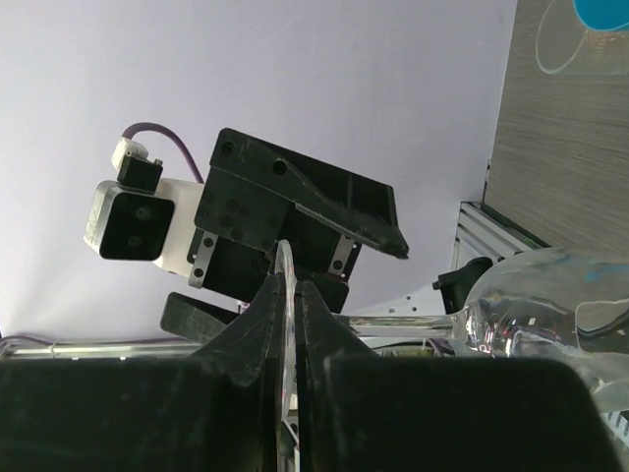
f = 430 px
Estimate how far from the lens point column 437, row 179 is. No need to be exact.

about 0.80 metres

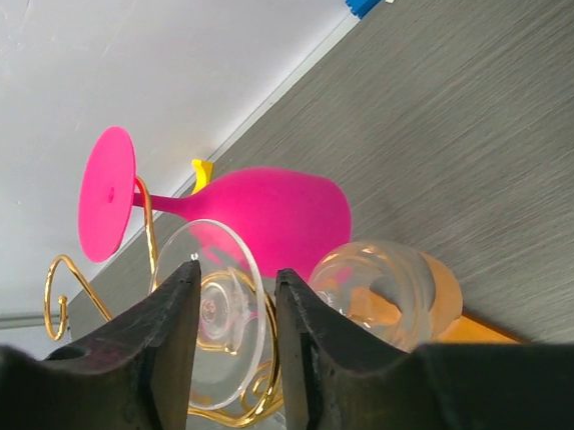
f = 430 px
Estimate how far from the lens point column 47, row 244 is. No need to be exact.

about 0.78 metres

